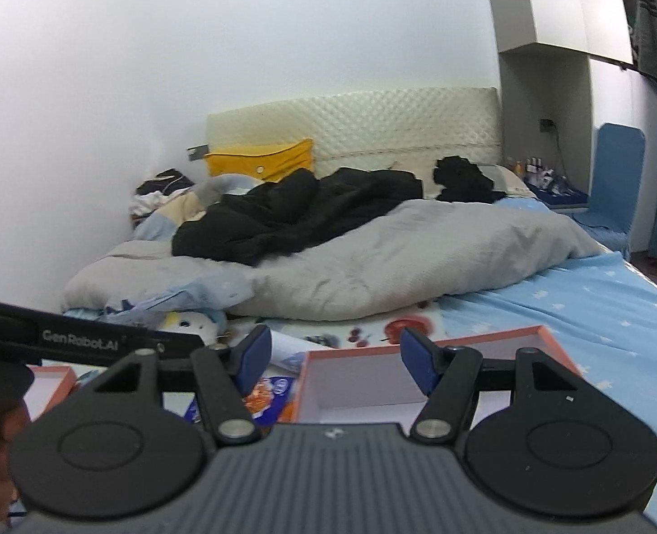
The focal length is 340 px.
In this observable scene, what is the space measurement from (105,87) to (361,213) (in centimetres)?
172.4

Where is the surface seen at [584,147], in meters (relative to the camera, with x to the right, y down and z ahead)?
(1.440, -0.658, 1.388)

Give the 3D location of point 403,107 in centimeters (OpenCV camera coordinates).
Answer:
(43.1, -91.8, 174.6)

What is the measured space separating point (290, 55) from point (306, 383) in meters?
1.96

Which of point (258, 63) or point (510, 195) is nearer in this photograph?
point (510, 195)

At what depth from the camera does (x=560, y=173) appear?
5.547 ft

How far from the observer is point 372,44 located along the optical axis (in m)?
1.66

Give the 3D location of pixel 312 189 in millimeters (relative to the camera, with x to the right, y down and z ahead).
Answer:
(-48, -234, 990)

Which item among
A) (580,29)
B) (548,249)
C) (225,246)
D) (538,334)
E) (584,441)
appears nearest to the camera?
(584,441)

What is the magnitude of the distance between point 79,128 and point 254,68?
1.11m

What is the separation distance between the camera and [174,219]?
137.8 cm

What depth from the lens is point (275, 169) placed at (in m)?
1.81

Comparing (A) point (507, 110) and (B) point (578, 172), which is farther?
(A) point (507, 110)

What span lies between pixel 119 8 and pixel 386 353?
2414 millimetres

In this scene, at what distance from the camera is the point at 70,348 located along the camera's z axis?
4.30 inches

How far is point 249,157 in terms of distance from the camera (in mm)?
1809

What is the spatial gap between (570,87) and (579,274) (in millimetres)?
1457

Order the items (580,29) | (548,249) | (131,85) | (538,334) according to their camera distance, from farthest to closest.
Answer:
(131,85)
(580,29)
(548,249)
(538,334)

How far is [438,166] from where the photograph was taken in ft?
5.00

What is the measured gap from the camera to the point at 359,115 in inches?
70.54

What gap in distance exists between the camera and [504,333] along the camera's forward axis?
41.1cm

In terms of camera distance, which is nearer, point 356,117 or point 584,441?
point 584,441

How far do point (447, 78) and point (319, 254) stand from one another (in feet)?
5.22
